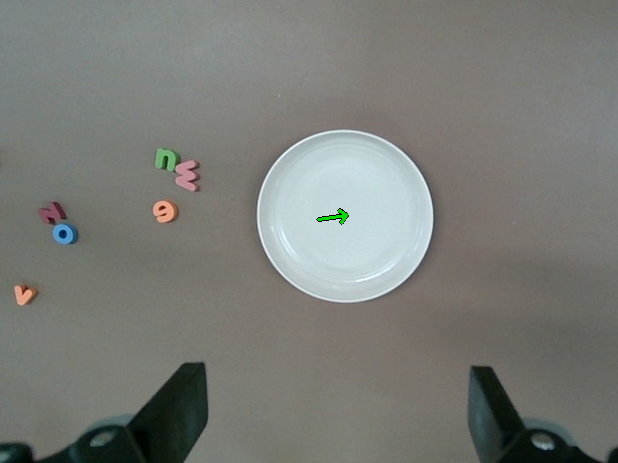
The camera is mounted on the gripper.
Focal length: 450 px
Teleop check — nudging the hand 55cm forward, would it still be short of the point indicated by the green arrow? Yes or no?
no

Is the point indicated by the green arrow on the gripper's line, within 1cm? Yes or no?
no

